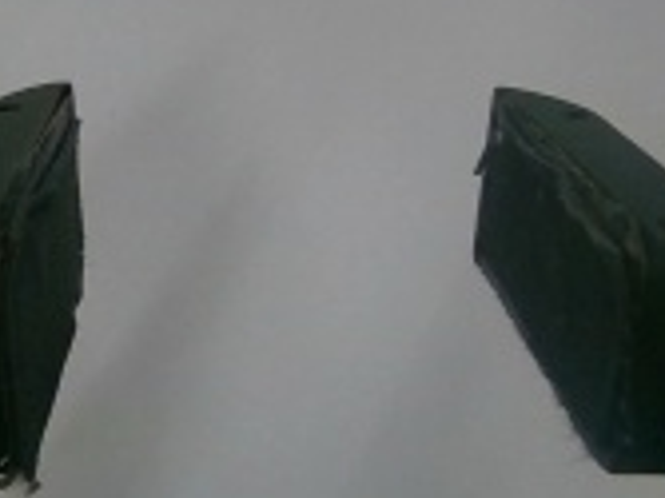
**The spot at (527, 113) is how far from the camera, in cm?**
10.8 cm

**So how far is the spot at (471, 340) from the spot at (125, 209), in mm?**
75 mm

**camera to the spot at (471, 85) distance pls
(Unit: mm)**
198 mm

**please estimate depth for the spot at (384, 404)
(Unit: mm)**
174 mm

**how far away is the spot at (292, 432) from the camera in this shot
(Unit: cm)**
16.7 cm

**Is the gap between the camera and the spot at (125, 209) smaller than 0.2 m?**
yes

